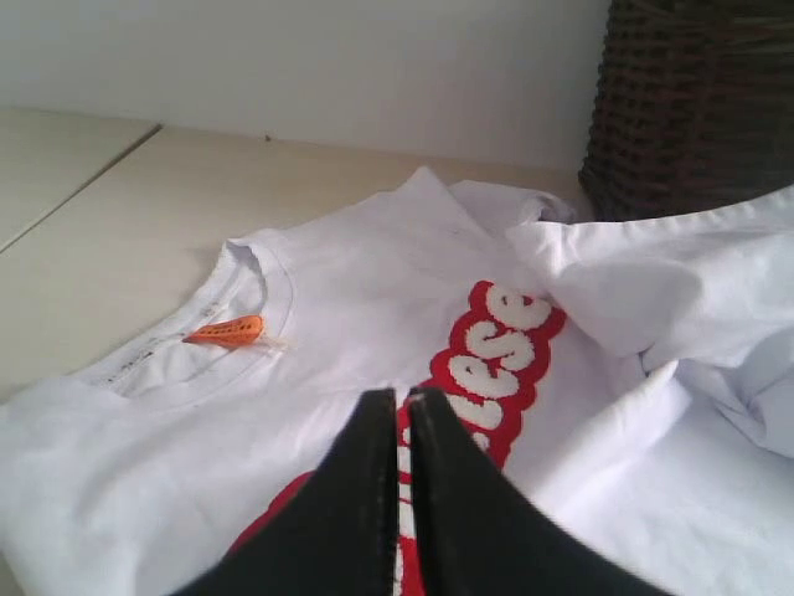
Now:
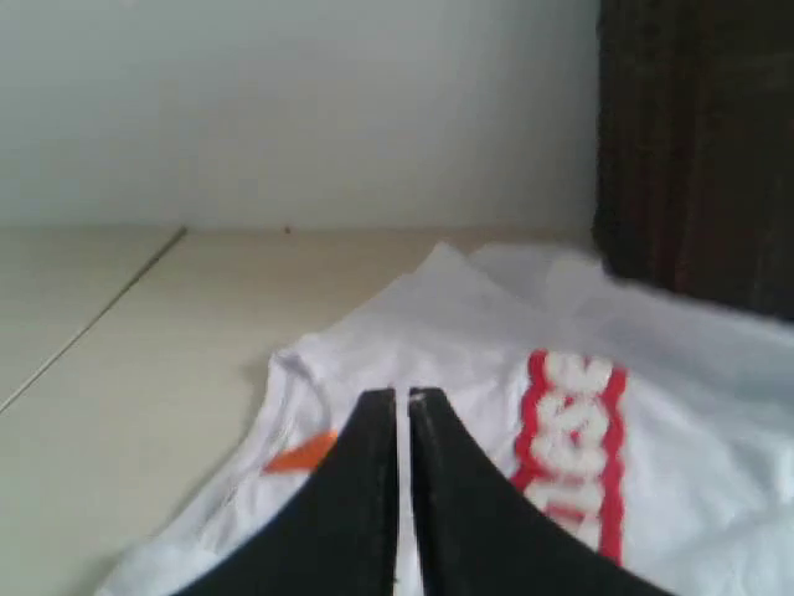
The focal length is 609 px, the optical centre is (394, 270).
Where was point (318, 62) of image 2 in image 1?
out of view
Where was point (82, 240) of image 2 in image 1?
[49, 121]
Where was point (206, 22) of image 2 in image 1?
out of view
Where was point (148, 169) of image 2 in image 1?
[124, 51]
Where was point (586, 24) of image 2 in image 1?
out of view
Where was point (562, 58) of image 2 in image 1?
out of view
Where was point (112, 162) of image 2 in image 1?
[85, 38]
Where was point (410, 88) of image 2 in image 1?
out of view
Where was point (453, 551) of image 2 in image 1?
on the gripper
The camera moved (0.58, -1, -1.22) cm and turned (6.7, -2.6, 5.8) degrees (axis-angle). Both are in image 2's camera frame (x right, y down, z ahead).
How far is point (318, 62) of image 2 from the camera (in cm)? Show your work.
Same point in image 1: out of view, so can't triangulate
Depth by eye ≈ 58.9 cm
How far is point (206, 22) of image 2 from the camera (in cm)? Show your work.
Same point in image 1: out of view, so can't triangulate
Depth by eye ≈ 58.7 cm
